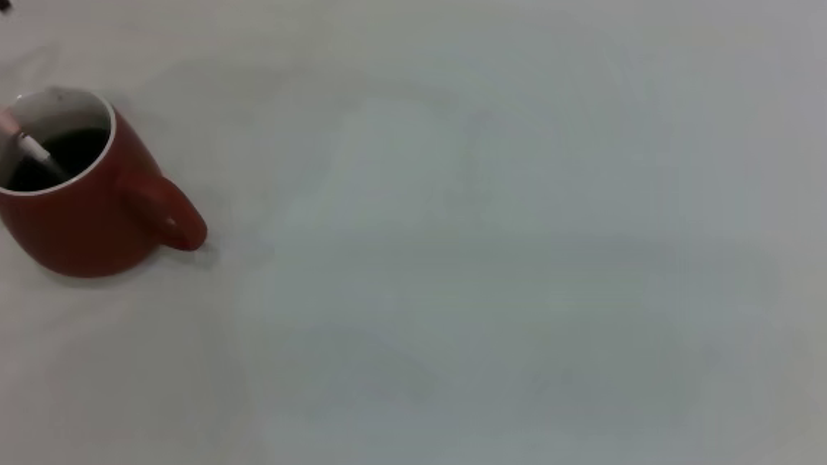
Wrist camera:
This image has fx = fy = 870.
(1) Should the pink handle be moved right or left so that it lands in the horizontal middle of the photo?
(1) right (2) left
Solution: (1) right
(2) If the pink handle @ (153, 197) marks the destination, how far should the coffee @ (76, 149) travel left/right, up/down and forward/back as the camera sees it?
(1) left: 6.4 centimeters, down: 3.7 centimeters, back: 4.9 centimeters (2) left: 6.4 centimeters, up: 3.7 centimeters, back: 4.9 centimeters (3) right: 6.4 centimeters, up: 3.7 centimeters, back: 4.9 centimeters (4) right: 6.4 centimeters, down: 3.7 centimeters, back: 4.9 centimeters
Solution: (4) right: 6.4 centimeters, down: 3.7 centimeters, back: 4.9 centimeters
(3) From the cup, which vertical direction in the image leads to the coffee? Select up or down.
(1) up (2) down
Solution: (1) up
